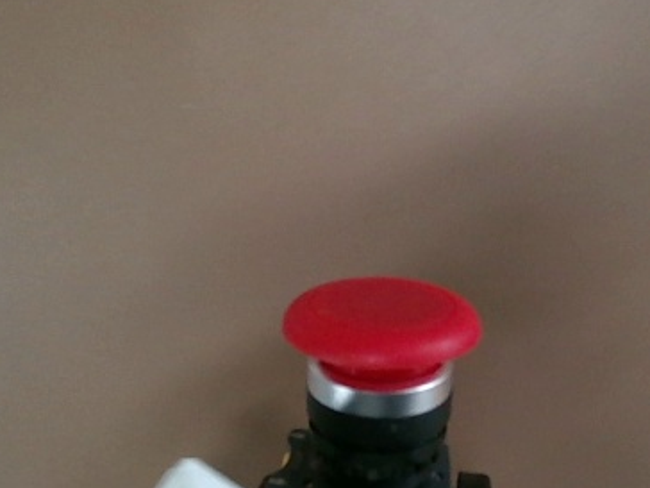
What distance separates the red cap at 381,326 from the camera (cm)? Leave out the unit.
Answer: 13.5
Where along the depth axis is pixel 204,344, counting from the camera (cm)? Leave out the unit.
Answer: 52.3
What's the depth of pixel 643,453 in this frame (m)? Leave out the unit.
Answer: 0.475
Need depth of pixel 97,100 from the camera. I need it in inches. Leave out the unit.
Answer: 19.5
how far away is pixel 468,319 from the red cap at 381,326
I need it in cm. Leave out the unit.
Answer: 2.0
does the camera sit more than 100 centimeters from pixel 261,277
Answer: no
